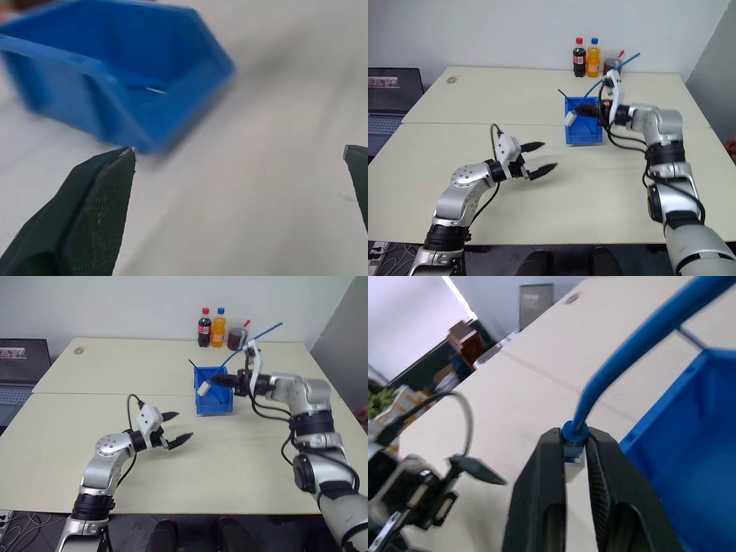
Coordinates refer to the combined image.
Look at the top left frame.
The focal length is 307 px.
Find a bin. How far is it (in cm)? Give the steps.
Location: (85, 109)
Edges: (1, 56), (222, 88)
Apparent span = sqrt((222 - 1)**2 + (88 - 56)**2) = 223 px
True span ~ 17.2 cm
Depth = focal length * true span / apparent span = 307 * 17.2 / 223 = 23.7 cm
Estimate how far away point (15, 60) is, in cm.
23.1
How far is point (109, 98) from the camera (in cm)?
19.8
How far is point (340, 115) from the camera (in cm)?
27.0
